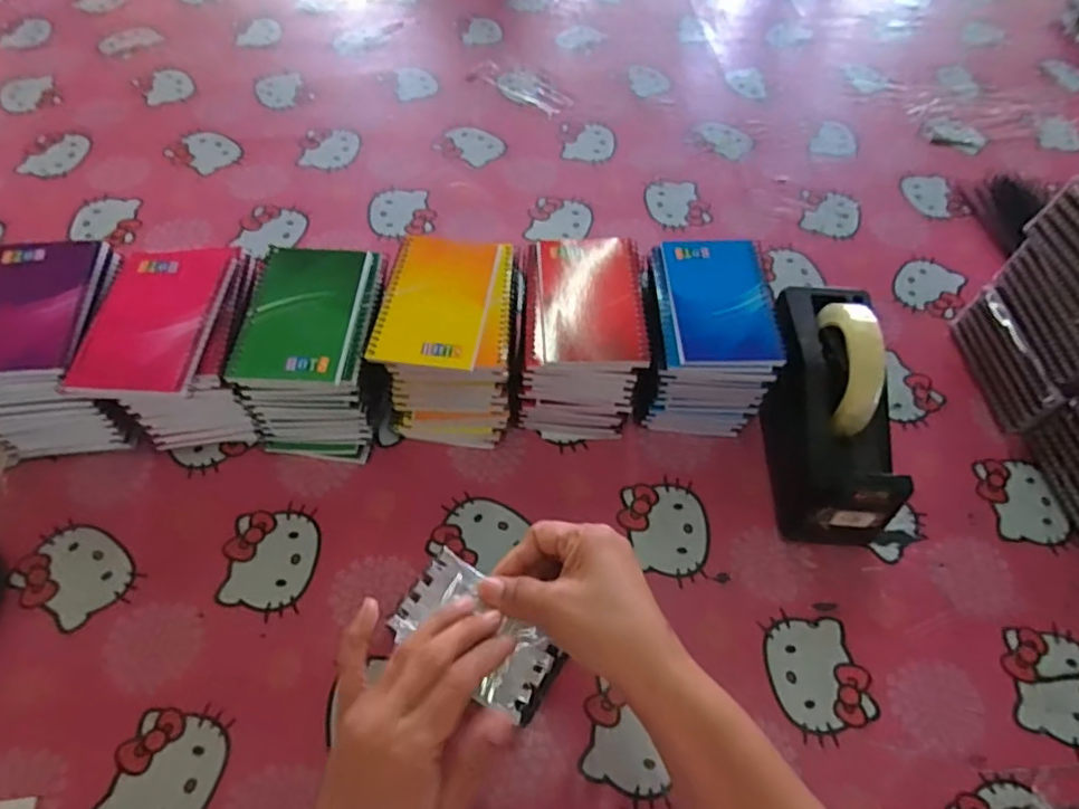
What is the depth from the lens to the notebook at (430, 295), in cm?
50.3
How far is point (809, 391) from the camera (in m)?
0.480
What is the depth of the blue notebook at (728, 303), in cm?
51.7
